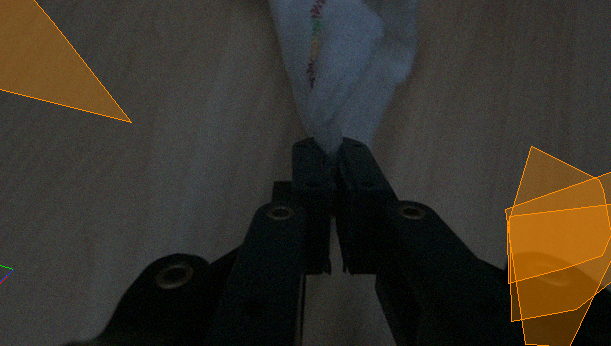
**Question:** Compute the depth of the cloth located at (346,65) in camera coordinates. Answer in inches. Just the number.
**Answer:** 5

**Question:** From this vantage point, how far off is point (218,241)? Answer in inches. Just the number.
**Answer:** 5

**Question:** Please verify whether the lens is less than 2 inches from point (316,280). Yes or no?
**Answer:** No.

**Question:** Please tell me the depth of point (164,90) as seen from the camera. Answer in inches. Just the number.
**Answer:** 6

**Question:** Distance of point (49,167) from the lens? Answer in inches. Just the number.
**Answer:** 5

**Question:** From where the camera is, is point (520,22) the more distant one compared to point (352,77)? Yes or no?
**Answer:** Yes.

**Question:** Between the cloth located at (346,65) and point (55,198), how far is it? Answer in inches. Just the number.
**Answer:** 5

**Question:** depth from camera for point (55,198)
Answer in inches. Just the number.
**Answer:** 5

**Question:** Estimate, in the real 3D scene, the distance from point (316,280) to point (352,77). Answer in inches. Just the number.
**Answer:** 3

